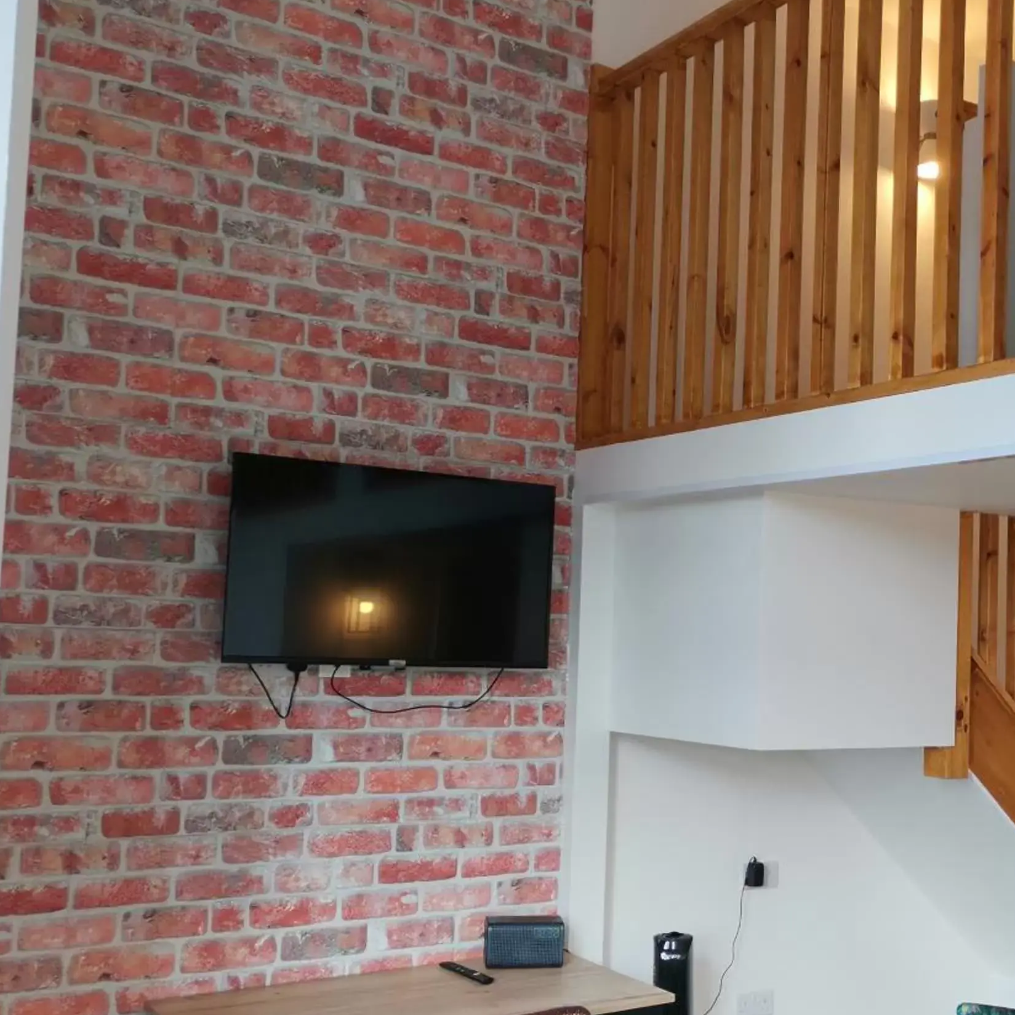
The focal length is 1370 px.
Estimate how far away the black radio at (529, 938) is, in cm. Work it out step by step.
Opposite edges: (483, 942), (566, 942)
Actual span across the view ≈ 21.7 cm
Span in pixels = 566 - 483 = 83 px
Depth = focal length * actual span / span in pixels = 1370 * 21.7 / 83 = 358.2 cm
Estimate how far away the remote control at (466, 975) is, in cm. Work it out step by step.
Opposite edges: (441, 962), (493, 983)
Actual span across the view ≈ 14.3 cm
Span in pixels = sqrt((493 - 441)^2 + (983 - 962)^2) = 56 px
Depth = focal length * actual span / span in pixels = 1370 * 14.3 / 56 = 349.8 cm
